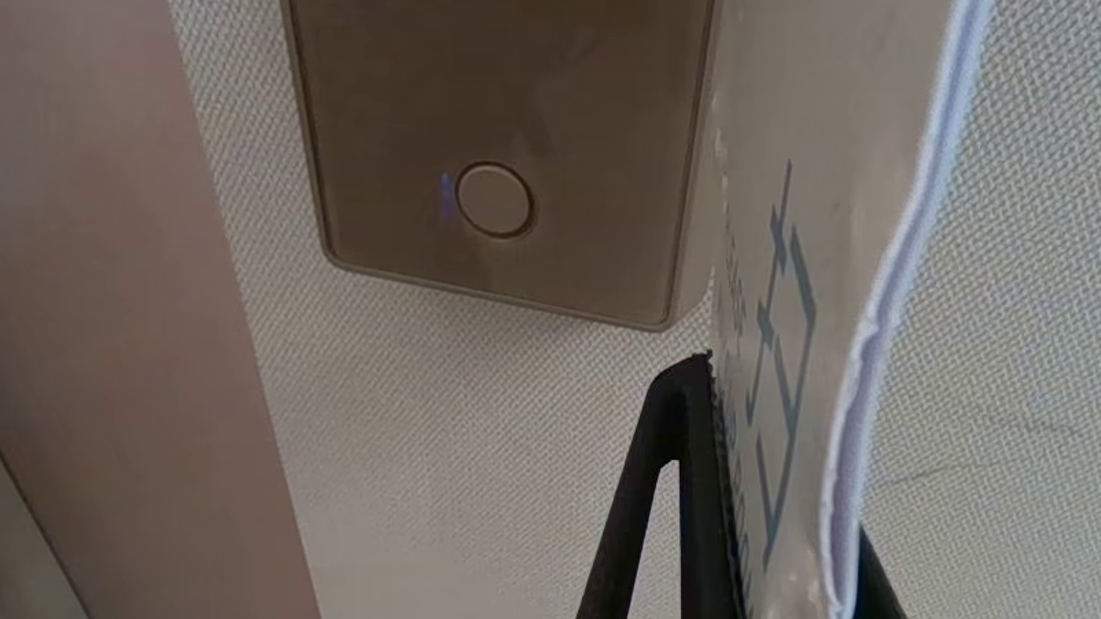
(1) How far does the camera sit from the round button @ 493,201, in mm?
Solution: 161
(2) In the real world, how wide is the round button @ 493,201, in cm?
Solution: 1.5
